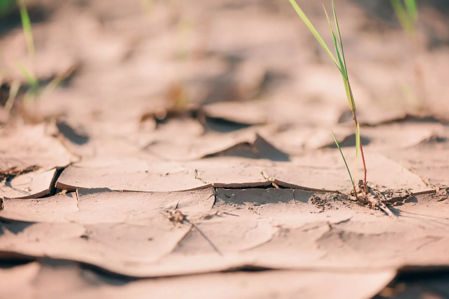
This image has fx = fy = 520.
Q: Depth estimate for the grass growing from crack seen at (341,69), please. No need to be exact.
A: Somewhere near 11 inches.
Q: How far does the camera sit from the dry mud flake seen at (235,174)? No need to be exact.
A: Estimated at 12 inches.
Q: Farther one, point (365,235) or point (63,111)?
A: The more distant is point (63,111).
Q: The green grass blade seen at (336,22) is how far from the camera? No need to be exact.
A: Looks like 11 inches.
Q: Quick one: depth of the thin red stem? No need to be exact.
A: About 11 inches from the camera.
Q: Where along the depth axis is point (264,228), counting from the camera? No need to be exact.
A: Depth: 10 inches.
Q: For the log: distance between the green grass blade seen at (336,22) and the dry mud flake seen at (235,174)? No need to be exact.
A: Best guess: 4 inches.
